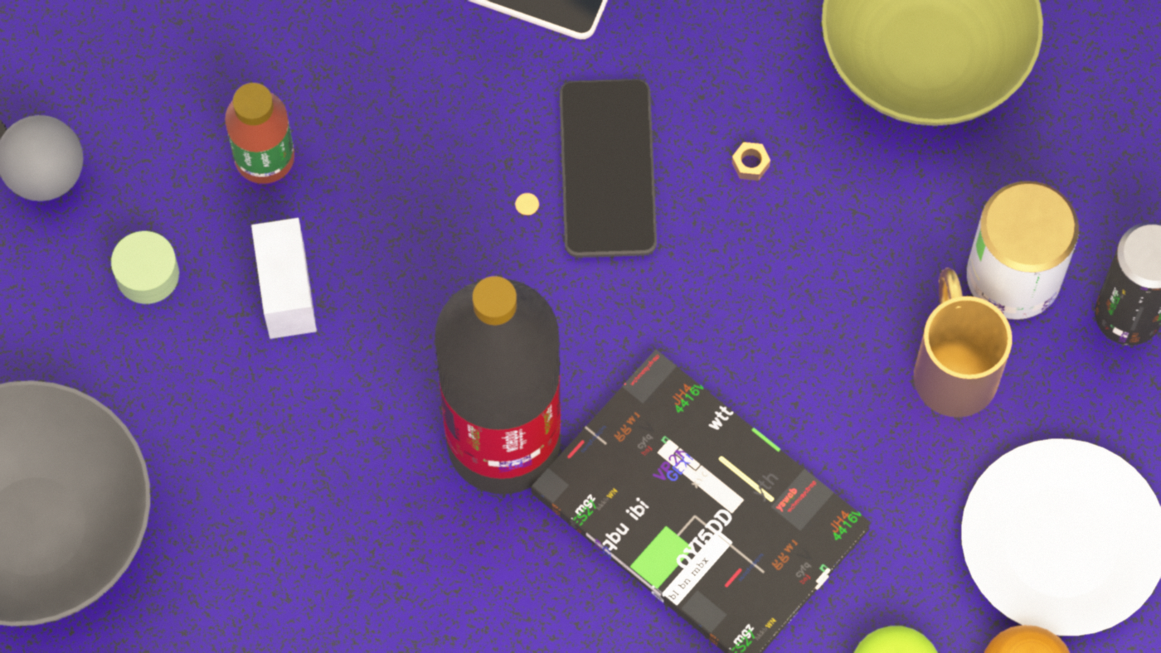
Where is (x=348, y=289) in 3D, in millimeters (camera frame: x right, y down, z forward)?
(-181, -29, 2756)

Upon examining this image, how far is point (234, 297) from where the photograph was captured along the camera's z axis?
2754 mm

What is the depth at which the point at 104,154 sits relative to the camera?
279.6 cm

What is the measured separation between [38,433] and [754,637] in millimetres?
566

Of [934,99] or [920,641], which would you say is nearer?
[920,641]

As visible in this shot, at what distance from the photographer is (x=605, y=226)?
2.766 metres

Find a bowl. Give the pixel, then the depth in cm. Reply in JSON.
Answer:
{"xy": [933, 54], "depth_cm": 282.2}

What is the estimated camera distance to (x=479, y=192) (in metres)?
2.784

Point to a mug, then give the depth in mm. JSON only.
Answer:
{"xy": [961, 352], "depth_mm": 2734}

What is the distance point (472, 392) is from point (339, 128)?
0.395m

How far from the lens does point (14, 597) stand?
8.718 ft

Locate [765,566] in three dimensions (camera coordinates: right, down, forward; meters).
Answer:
(0.139, 0.181, 2.660)

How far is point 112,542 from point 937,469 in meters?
0.630

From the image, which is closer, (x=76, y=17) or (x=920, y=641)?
(x=920, y=641)

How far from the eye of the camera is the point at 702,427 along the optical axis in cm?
269.8

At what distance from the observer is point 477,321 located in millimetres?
2440

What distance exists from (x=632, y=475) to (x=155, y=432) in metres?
0.369

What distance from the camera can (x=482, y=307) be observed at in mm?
2419
